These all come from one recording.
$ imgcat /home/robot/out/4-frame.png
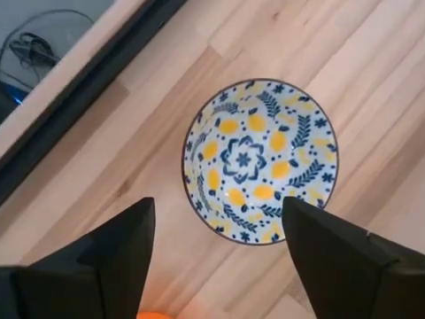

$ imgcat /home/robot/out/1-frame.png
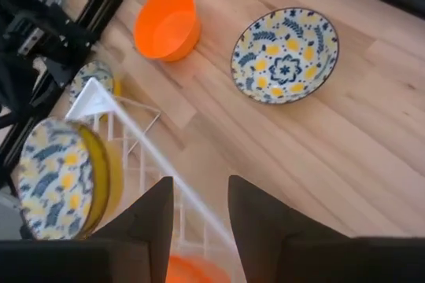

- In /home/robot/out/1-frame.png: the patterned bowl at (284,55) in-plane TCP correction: Right by 13.4 centimetres / up by 4.7 centimetres.
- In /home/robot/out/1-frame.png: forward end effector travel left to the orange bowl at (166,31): 40.5 centimetres.
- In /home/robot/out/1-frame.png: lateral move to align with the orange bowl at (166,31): Left by 3.3 centimetres.
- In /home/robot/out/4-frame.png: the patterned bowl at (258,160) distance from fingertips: 15.5 centimetres.
